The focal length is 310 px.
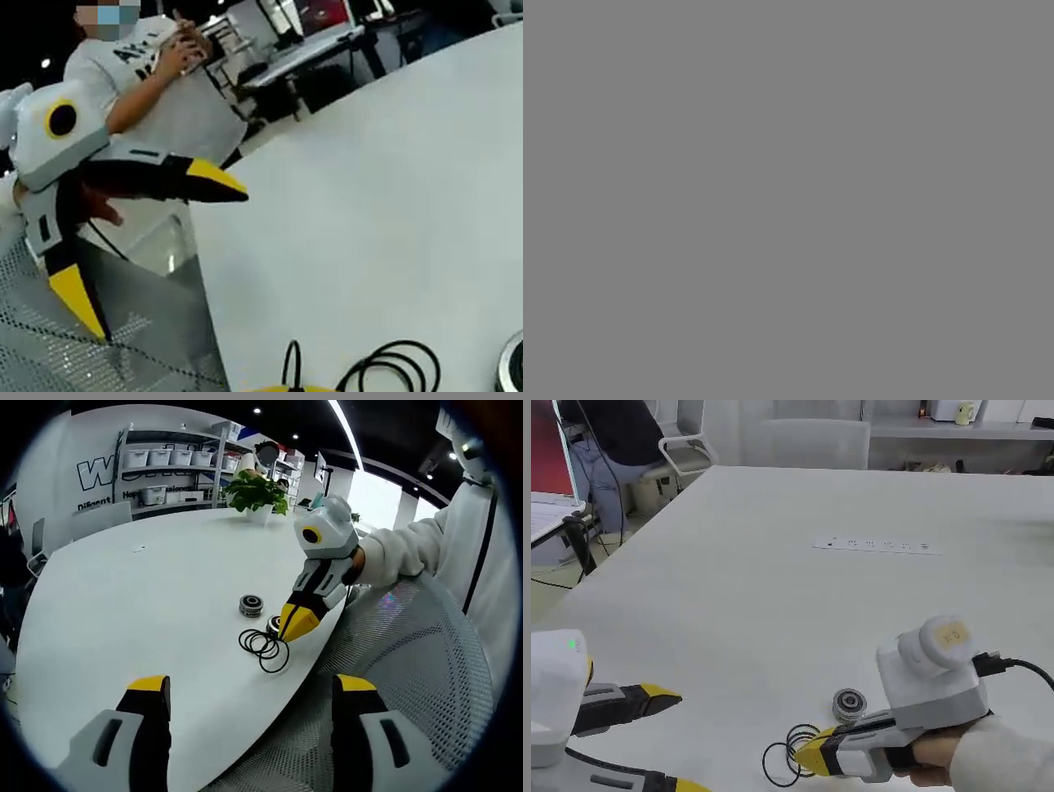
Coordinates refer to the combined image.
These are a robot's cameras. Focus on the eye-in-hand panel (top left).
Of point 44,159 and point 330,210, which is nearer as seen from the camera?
point 44,159

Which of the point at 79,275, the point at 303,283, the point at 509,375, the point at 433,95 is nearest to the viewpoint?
the point at 509,375

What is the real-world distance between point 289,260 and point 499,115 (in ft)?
0.935

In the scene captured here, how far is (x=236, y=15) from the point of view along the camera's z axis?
365.0 cm

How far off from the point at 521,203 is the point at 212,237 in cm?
31.4

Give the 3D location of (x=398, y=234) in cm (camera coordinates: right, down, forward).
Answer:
(10.0, 2.7, 20.4)

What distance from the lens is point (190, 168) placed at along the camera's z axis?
0.213 m

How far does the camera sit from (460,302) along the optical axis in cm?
13.5

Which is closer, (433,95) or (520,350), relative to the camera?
(520,350)

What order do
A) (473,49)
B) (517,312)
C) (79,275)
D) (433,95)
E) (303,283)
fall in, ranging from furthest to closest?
1. (473,49)
2. (433,95)
3. (303,283)
4. (79,275)
5. (517,312)

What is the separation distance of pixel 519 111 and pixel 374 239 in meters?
0.248

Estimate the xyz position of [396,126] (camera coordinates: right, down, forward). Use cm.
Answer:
(16.6, -9.1, 35.1)

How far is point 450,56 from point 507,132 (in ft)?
1.346

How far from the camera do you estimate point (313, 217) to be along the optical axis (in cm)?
27.8

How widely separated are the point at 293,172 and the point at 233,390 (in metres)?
0.271

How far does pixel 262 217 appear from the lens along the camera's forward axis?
1.074 feet

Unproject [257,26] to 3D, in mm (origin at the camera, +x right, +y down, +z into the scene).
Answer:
(-107, -2294, 3652)

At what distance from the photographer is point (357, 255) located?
8.29 inches

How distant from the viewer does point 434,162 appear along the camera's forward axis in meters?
0.251

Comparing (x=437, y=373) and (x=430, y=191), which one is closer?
(x=437, y=373)

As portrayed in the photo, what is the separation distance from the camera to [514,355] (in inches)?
3.16

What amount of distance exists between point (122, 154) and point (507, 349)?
0.860 feet

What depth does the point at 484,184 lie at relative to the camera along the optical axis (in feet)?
0.639
